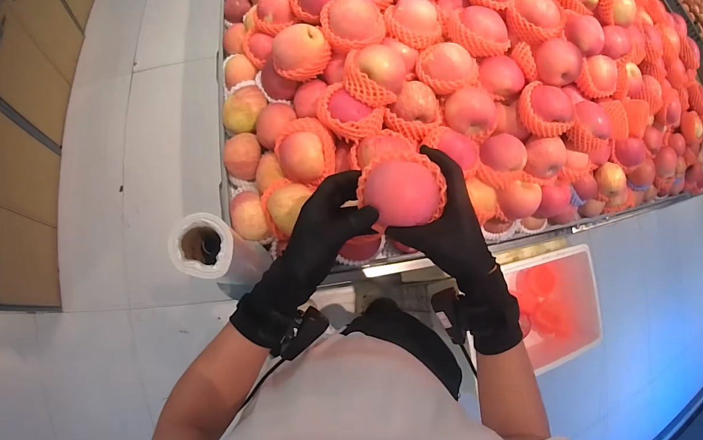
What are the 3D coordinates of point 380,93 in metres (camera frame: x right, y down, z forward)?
(0.043, -0.185, 0.508)

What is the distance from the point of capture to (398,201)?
36.6 cm

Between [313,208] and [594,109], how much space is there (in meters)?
0.533

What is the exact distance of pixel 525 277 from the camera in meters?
1.025

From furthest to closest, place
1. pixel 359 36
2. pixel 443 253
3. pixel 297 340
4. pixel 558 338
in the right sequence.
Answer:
pixel 558 338, pixel 359 36, pixel 297 340, pixel 443 253

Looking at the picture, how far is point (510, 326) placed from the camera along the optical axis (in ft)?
1.227

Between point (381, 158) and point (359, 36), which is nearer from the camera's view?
point (381, 158)

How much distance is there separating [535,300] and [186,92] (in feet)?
6.002

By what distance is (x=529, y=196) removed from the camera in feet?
1.954

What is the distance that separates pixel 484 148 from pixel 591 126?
0.219 meters

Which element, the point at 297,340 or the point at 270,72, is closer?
the point at 297,340

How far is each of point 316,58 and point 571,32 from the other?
48.4 cm

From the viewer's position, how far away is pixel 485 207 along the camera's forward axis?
0.567 meters

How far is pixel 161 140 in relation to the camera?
65.91 inches

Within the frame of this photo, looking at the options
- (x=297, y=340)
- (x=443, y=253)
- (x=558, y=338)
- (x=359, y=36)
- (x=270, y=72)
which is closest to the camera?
(x=443, y=253)

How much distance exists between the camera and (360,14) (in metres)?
0.481

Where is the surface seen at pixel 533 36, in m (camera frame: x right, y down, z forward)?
(0.312, -0.309, 0.505)

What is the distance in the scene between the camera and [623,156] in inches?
25.29

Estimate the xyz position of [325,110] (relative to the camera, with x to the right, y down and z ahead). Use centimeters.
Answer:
(-3.8, -16.1, 51.7)

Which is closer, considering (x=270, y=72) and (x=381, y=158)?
(x=381, y=158)

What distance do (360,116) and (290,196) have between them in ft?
0.518

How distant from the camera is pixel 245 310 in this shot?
39.0cm

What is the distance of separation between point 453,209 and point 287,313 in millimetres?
217
